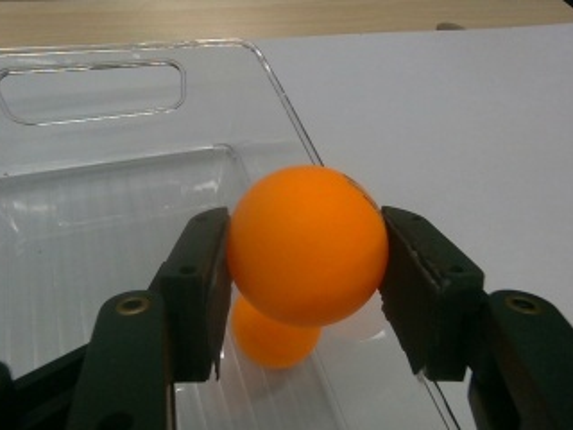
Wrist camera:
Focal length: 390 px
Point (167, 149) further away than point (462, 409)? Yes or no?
Yes
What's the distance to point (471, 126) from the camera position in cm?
32.9 centimetres
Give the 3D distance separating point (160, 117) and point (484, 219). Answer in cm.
23.3 centimetres
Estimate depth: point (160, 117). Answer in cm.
25.7 centimetres
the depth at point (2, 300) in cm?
17.6 centimetres
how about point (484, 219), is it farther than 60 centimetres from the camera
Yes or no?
No
